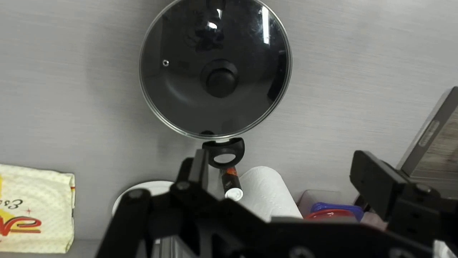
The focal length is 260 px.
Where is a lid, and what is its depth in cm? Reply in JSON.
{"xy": [189, 100], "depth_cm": 45.6}
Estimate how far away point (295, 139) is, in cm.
66.2
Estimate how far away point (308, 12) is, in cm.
50.6
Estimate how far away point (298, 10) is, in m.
0.50
